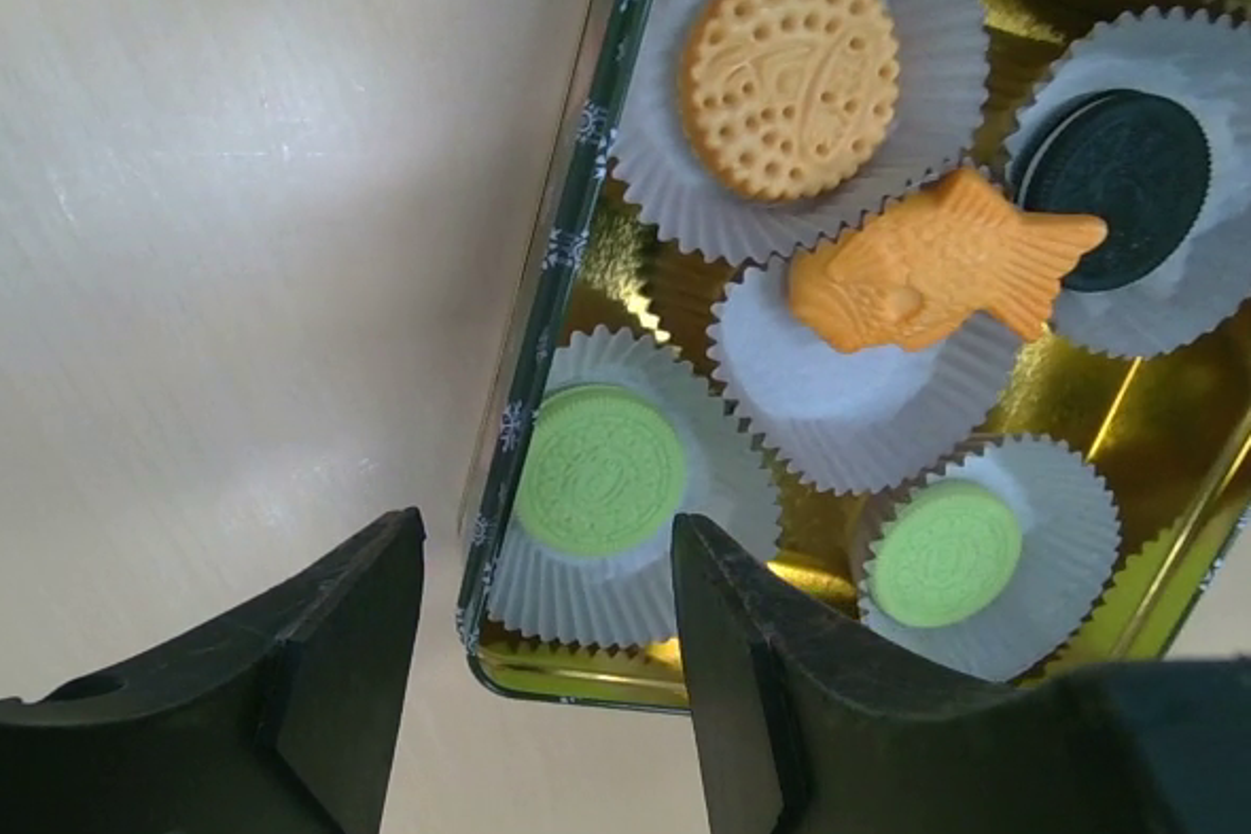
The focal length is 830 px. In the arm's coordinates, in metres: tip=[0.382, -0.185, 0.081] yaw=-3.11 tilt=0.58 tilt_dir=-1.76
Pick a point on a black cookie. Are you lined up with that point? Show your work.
Black cookie: pixel (1120, 158)
Spot straight below the gripper: (524, 443)
Offset right in the image: about 0.135 m
Offset up in the image: about 0.062 m
Image right, in the arm's axes = (cos(yaw), sin(yaw)) = (cos(-3.11), sin(-3.11)) = (-1.000, -0.032)
Image up, in the arm's axes = (-sin(yaw), cos(yaw)) = (0.032, -1.000)
Move = offset right * image right + offset up * image up = 0.135 * (-1.000, -0.032) + 0.062 * (0.032, -1.000) = (-0.133, -0.066) m
New position = tip + move = (0.382, -0.185) + (-0.133, -0.066) = (0.249, -0.251) m
Length of the move = sqrt((-0.133)^2 + (-0.066)^2) = 0.148 m
Lined up (within 0.02 m)? 0.148 >= 0.02, so no
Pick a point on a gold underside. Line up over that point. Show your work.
Gold underside: pixel (1163, 423)
Spot straight below the gripper: (524, 443)
Offset right in the image: about 0.172 m
Offset up in the image: about -0.005 m (measured parallel to the ground, though from here the point appears above the landing spot)
Image right, in the arm's axes = (cos(yaw), sin(yaw)) = (cos(-3.11), sin(-3.11)) = (-1.000, -0.032)
Image up, in the arm's axes = (-sin(yaw), cos(yaw)) = (0.032, -1.000)
Move = offset right * image right + offset up * image up = 0.172 * (-1.000, -0.032) + (-0.005) * (0.032, -1.000) = (-0.172, -0.001) m
New position = tip + move = (0.382, -0.185) + (-0.172, -0.001) = (0.210, -0.186) m
Length of the move = sqrt((-0.172)^2 + (-0.001)^2) = 0.172 m
Lined up before the move (within 0.02 m)? 0.172 >= 0.02, so no
